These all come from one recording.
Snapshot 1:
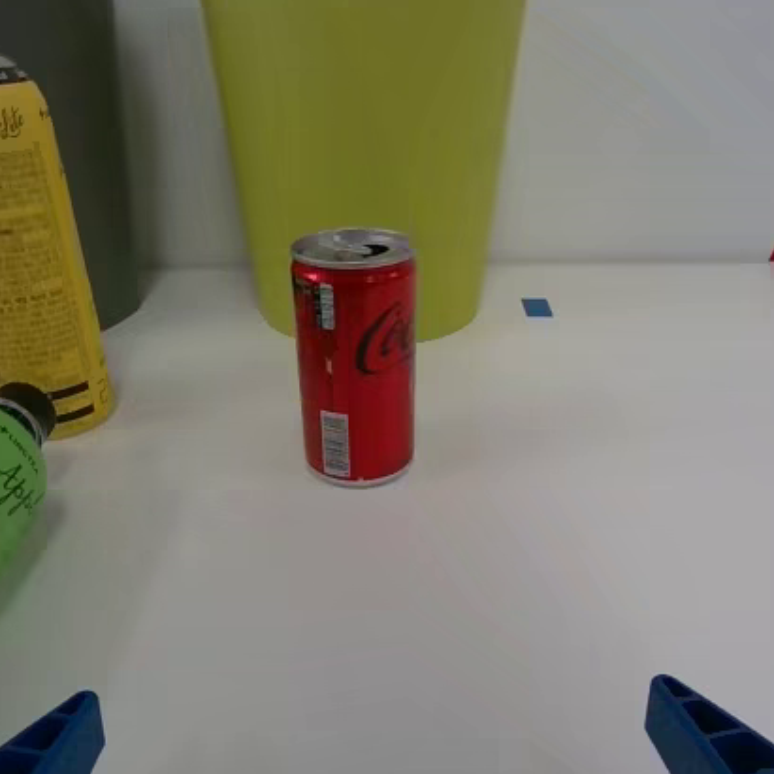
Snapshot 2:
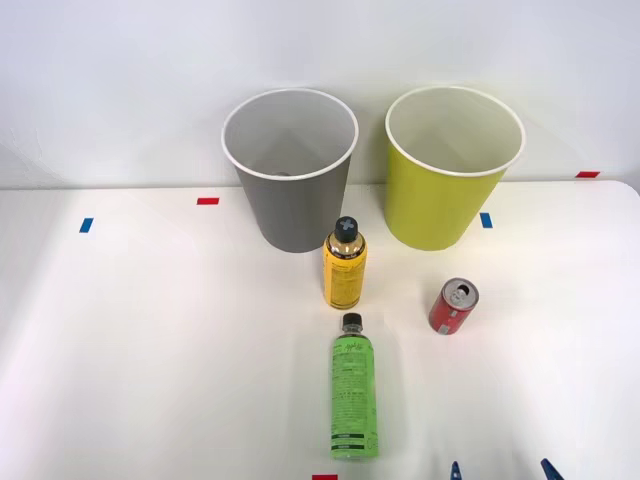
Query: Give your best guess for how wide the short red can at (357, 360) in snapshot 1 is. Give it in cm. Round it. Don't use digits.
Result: Five centimetres
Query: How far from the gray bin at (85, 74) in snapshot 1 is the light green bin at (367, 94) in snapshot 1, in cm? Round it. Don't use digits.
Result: Eighteen centimetres
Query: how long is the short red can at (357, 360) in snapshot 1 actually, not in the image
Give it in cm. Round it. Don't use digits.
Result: Eleven centimetres
